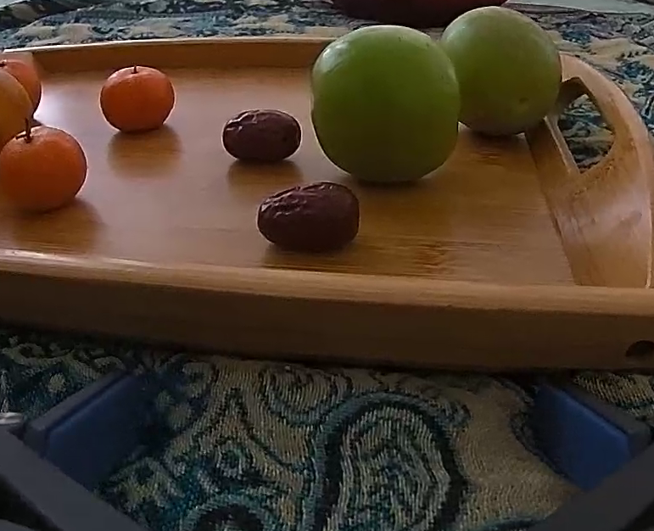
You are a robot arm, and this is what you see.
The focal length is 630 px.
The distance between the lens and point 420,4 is 0.498 m.
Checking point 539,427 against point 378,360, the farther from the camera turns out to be point 378,360.
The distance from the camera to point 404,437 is 0.142 m.
